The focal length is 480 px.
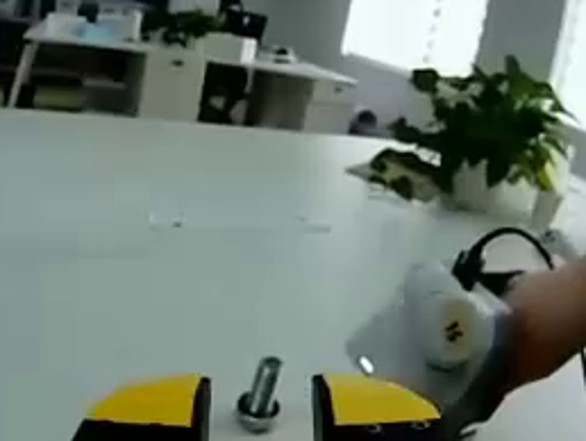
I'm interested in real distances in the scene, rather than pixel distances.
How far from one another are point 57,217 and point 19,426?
14.76 inches

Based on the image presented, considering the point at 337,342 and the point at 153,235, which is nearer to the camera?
the point at 337,342

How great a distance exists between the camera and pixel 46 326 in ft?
1.351

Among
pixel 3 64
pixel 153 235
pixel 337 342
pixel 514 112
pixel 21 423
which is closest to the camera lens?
pixel 21 423

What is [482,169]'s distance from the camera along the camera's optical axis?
0.992 metres

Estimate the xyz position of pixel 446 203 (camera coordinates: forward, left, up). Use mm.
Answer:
(1095, -362, 34)

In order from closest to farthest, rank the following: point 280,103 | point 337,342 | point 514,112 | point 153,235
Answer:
point 337,342 → point 153,235 → point 514,112 → point 280,103

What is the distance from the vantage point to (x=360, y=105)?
426.8 cm

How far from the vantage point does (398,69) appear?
384.0cm

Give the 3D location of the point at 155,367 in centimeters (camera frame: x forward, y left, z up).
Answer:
(41.2, 12.2, -13.6)

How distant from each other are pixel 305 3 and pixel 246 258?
16.881 feet

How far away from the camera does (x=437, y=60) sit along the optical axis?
3.448 m

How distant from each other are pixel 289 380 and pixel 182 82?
294.1 cm

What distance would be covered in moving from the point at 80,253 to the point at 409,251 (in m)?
0.517

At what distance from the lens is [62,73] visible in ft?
14.071

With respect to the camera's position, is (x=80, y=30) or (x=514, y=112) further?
(x=80, y=30)

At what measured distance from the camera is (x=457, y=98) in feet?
3.445

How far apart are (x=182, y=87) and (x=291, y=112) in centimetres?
98.7

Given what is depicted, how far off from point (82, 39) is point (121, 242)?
9.199ft

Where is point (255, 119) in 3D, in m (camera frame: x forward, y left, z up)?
(4.276, 0.336, 0.913)

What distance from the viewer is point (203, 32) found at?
3358 mm

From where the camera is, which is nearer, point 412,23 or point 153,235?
point 153,235

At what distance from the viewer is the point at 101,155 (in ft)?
2.848
